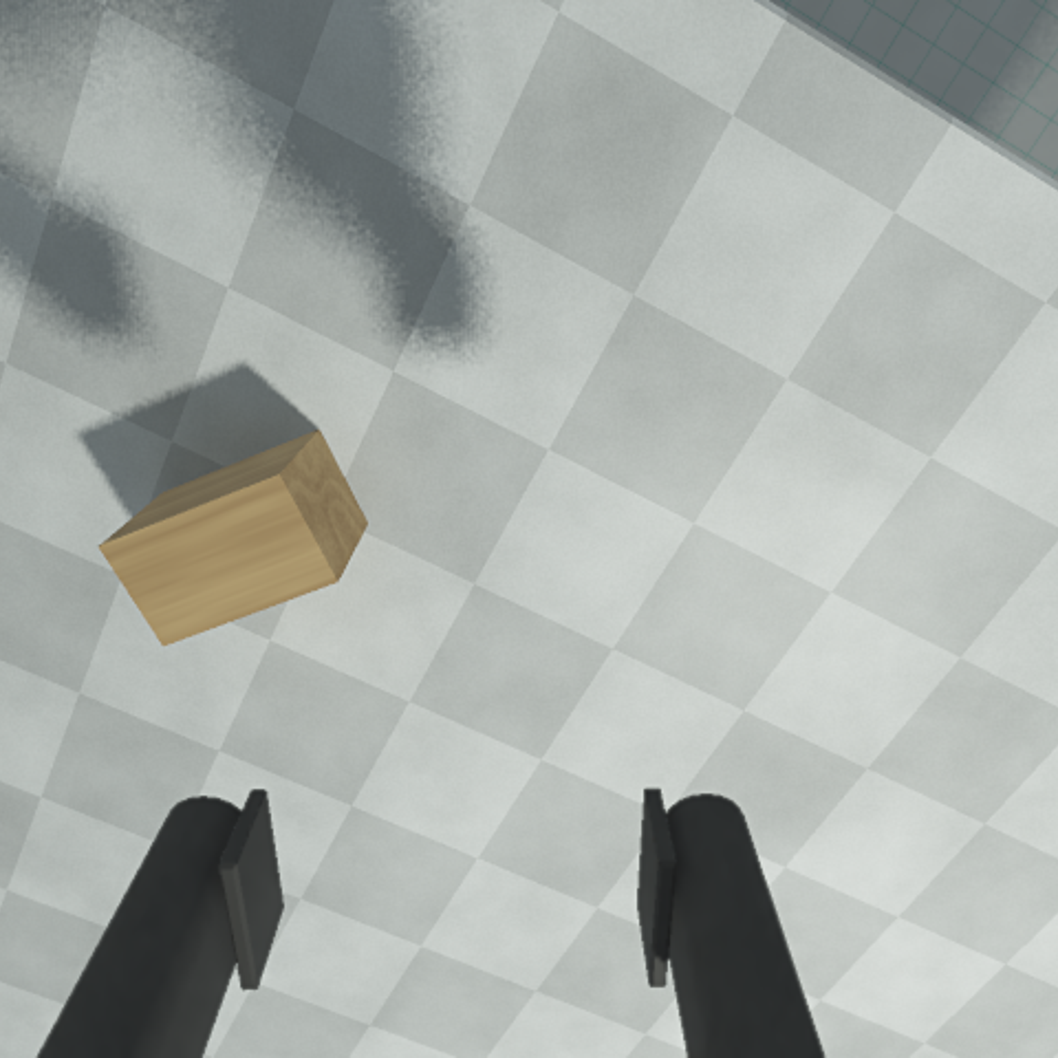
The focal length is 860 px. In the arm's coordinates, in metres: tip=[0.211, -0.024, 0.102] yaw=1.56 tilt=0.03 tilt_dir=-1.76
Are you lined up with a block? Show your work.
Block: at (239, 538)
Going straight down, the gripper lands at: (503, 528)
Error right in the picture ≈ -0.060 m
Error up in the picture ≈ 0.012 m
Picture right, in the arm's axes = (cos(yaw), sin(yaw)) = (cos(1.56), sin(1.56)) = (0.011, 1.000)
Picture up, in the arm's axes = (-sin(yaw), cos(yaw)) = (-1.000, 0.011)
Move = error right × picture right + error up × picture up = -0.060 × (0.011, 1.000) + 0.012 × (-1.000, 0.011) = (-0.013, -0.060) m
Target = tip + move = (0.211, -0.024) + (-0.013, -0.060) = (0.198, -0.084) m
Length of the move = √((-0.013)² + (-0.060)²) = 0.061 m
Lined up (within 0.02 m)? 0.061 ≥ 0.02, so no
